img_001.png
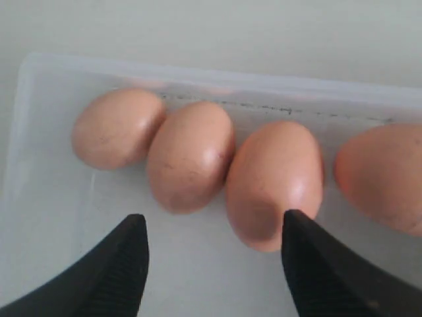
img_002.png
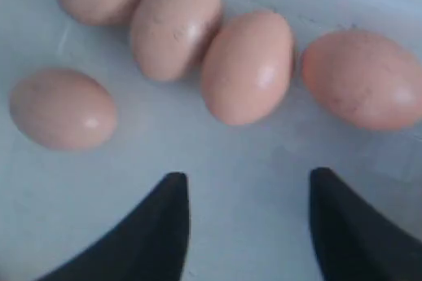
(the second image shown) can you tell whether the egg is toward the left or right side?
left
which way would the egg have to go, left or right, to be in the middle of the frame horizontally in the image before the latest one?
left
